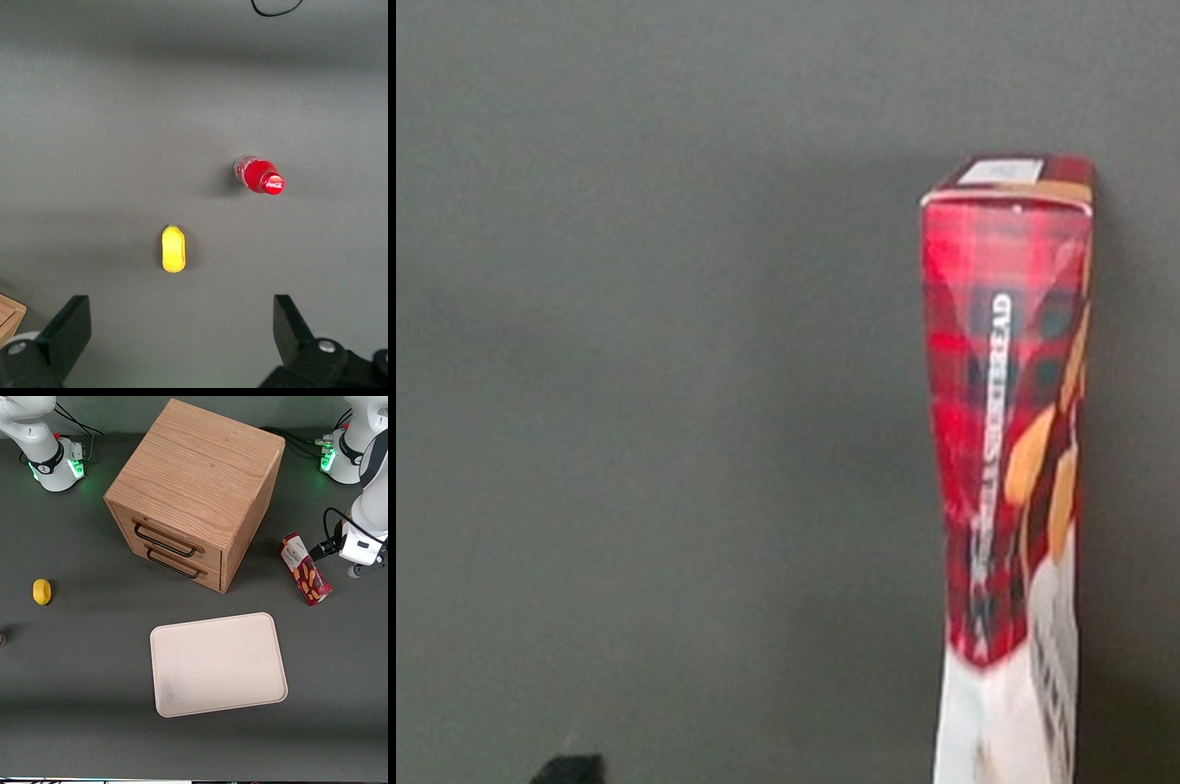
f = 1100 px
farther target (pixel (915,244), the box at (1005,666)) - pixel (915,244)
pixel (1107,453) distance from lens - 36.8cm
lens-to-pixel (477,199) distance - 39.2cm
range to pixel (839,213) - 36.6cm
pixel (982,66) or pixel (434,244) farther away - pixel (434,244)
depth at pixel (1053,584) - 32.1cm
